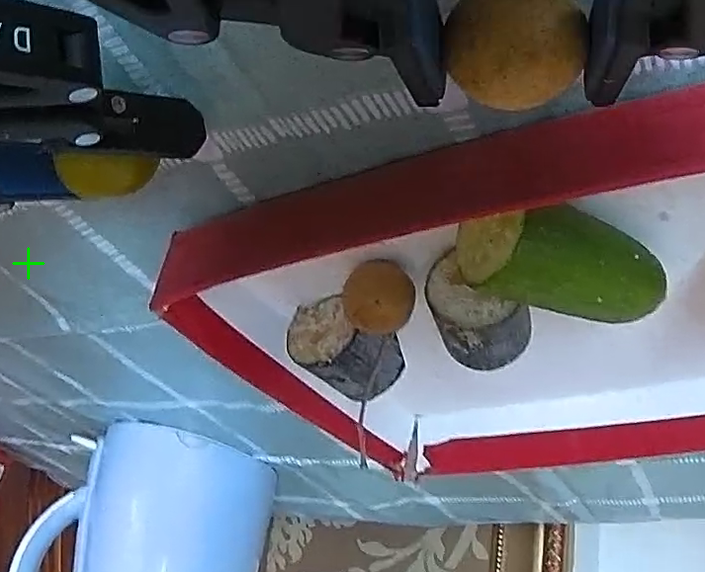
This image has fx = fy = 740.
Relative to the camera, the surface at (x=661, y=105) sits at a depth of 6.8 inches.
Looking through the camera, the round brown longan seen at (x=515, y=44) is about 5.0 inches away.
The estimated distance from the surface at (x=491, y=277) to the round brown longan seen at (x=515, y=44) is 3.6 inches.
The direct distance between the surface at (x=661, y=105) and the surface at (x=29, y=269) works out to 12.2 inches.
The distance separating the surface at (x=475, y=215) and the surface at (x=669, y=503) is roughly 16.5 inches.
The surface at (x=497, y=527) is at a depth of 27.6 inches.
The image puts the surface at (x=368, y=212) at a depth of 8.5 inches.
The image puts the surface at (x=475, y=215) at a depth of 7.4 inches.
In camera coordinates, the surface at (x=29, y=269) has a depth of 14.1 inches.
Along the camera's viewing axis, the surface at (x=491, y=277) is 8.2 inches out.
